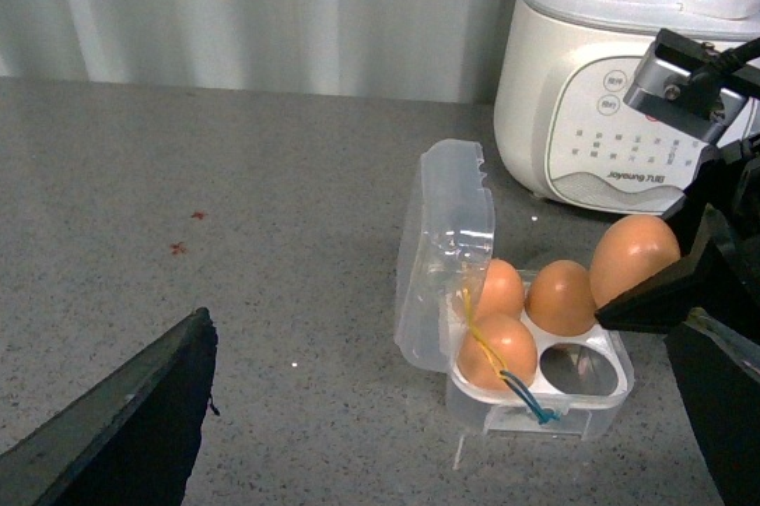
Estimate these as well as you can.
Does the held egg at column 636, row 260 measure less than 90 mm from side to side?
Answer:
Yes.
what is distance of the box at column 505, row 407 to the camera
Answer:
Approx. 287 mm.
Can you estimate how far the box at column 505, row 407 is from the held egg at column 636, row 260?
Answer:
Approx. 99 mm.
